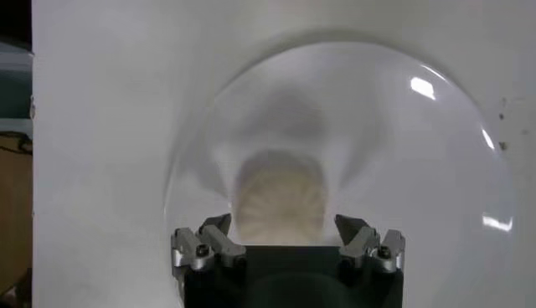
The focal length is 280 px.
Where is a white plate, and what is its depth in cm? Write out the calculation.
Position in the image: (341, 103)
Opposite edges: (204, 118), (514, 213)
Size in pixels = √((514 − 204)² + (213 − 118)²) = 324 px
True size ≈ 30.7 cm
Depth = focal length × true size ÷ size in pixels = 280 × 30.7 ÷ 324 = 26.5 cm
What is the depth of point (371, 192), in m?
0.263
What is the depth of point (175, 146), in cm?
24.9
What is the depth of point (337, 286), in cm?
12.9
